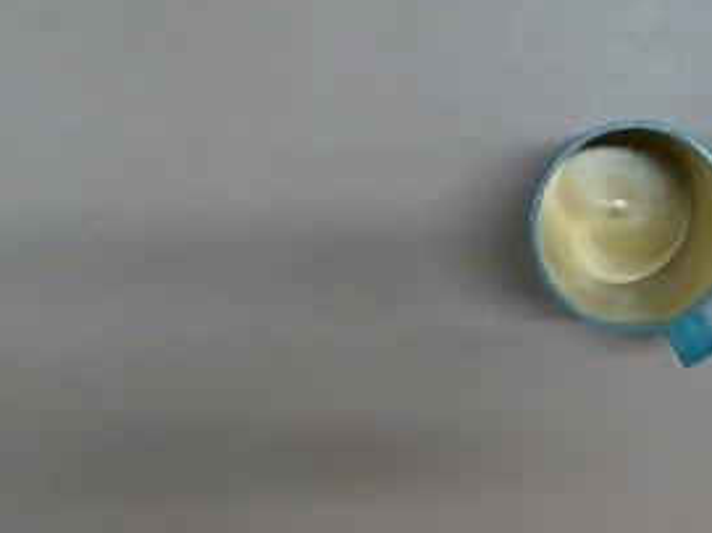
### Estimate the true distance between pixel x=623, y=185 and the cup near x=631, y=224. Round it.
0.02 m

### How far would I have to move to get from pixel x=324, y=481 to pixel x=292, y=468 in a straight line?
A: 0.02 m
B: 0.03 m
A

### how far apart pixel x=542, y=221 and pixel x=38, y=458
A: 0.14 m
B: 0.20 m
C: 0.30 m
D: 0.43 m
C

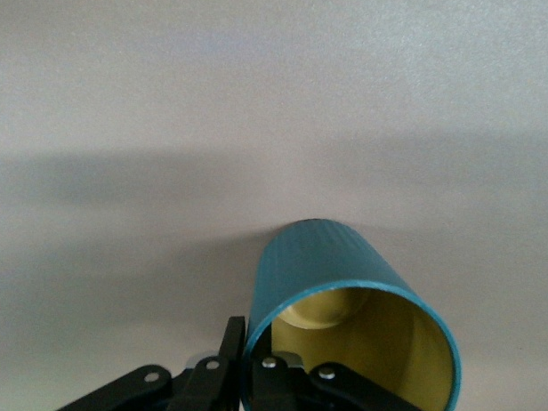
### Estimate the true distance between pixel x=276, y=94 and pixel x=139, y=75.
A: 0.04 m
B: 0.08 m
B

### How far would I have to move to get from pixel x=159, y=108 to pixel x=464, y=249 in a straight line?
A: 0.10 m
B: 0.20 m
B

### how far apart pixel x=227, y=23 and pixel x=114, y=42
A: 0.09 m
B: 0.06 m
C: 0.13 m
B

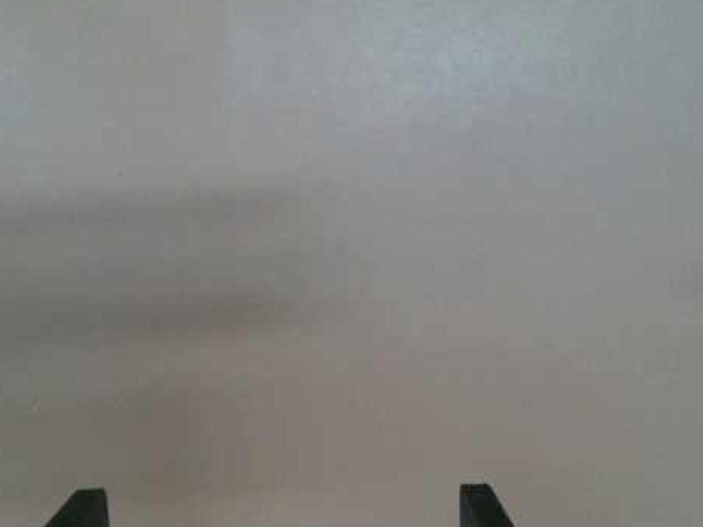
### Estimate the true distance between pixel x=25, y=85 and pixel x=187, y=137.
A: 0.16 m
B: 0.25 m
A

### How far would I have to move to get from pixel x=121, y=455 to pixel x=594, y=481 in a straight line?
A: 0.26 m
B: 0.37 m
C: 0.53 m
D: 0.76 m
C

### how far apart pixel x=577, y=258 and pixel x=267, y=62
A: 0.11 m
B: 0.36 m
C: 0.20 m
D: 0.64 m
B

